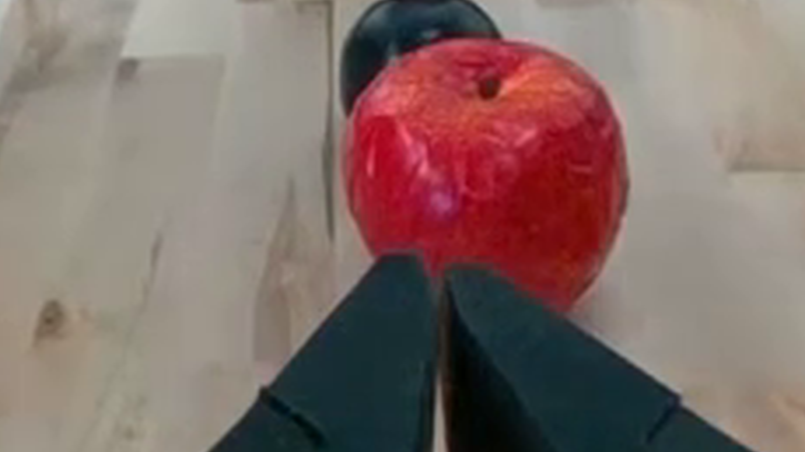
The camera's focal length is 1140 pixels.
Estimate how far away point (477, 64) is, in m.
0.316
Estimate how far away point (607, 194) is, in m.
0.305
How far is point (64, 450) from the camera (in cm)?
31.8
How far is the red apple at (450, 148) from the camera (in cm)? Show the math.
Physical size ≈ 7.8 cm
Endpoints: (351, 118), (625, 202)
Apparent size = √((625 − 351)² + (202 − 118)²) = 287 px
Depth = focal length × physical size / apparent size = 1140 × 7.8 / 287 = 31.0 cm
